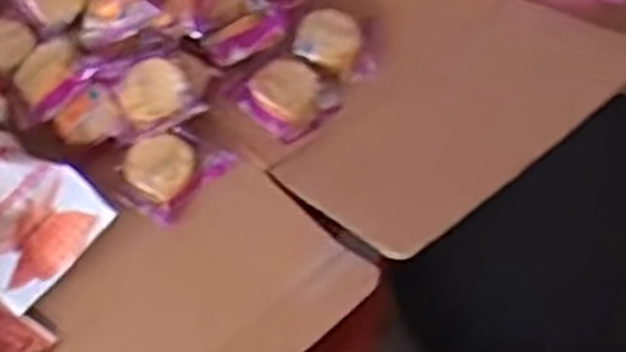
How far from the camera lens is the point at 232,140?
0.569 m

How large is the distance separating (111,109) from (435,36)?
0.717 ft

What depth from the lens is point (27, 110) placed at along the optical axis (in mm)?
529

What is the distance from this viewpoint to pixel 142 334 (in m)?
0.502

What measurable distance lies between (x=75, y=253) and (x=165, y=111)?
9.5 centimetres

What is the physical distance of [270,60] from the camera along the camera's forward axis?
1.913 feet

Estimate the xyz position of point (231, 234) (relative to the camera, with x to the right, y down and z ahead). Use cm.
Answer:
(-4.7, 3.3, 53.0)

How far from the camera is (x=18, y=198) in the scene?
1.664ft

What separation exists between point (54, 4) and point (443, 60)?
254mm

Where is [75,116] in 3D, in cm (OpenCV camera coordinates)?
(-14.2, -3.5, 54.7)

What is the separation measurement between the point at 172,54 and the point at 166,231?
0.368 ft

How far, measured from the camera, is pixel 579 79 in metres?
0.625

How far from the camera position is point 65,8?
56.4 centimetres

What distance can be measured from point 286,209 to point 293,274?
4.5 centimetres

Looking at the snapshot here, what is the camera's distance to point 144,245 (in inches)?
20.40

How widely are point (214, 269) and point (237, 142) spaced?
0.295 feet

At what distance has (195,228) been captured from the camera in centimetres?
52.9

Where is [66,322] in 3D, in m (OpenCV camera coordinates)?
(-0.135, 0.080, 0.500)
